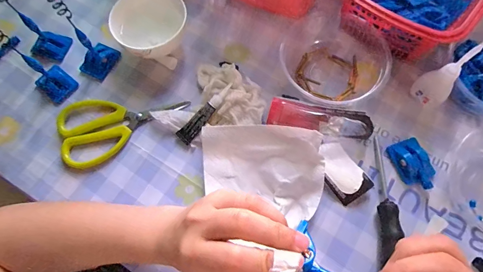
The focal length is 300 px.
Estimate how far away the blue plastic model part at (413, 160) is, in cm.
32.0
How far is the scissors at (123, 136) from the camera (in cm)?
35.0
